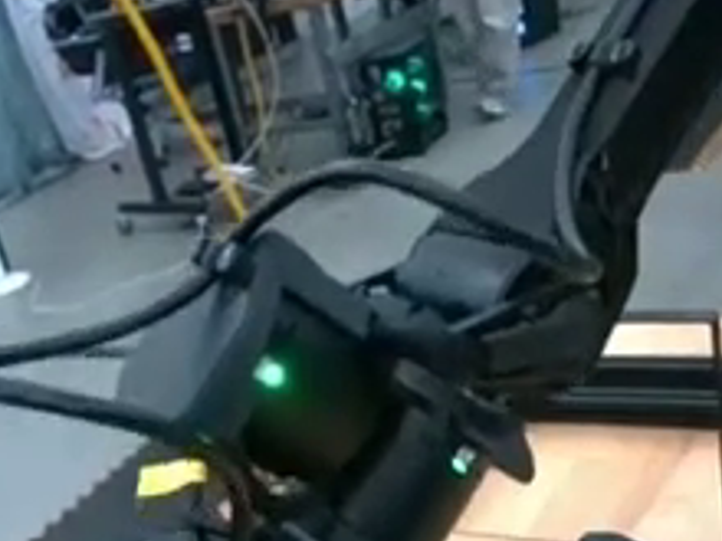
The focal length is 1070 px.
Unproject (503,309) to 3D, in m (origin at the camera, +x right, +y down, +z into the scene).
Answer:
(0.046, 0.014, 0.351)

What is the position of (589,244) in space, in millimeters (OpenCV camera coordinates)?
(77, -8, 370)

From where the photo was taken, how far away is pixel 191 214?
184.32 inches

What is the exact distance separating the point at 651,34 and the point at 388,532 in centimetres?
20.4

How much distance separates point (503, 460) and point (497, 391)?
0.029 meters

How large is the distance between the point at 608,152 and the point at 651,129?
0.071ft

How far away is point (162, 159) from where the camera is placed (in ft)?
16.469

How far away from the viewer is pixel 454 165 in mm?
4600

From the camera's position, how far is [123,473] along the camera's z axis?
264.5cm

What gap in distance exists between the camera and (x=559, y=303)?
1.186ft

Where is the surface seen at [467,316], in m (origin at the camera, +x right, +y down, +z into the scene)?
(0.035, 0.016, 0.358)

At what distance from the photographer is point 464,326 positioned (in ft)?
1.143

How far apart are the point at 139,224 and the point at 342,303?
15.061 feet

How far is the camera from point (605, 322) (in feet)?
1.234

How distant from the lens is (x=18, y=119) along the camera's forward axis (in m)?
5.674

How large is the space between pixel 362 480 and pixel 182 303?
0.271 feet

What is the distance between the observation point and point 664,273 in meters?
3.118
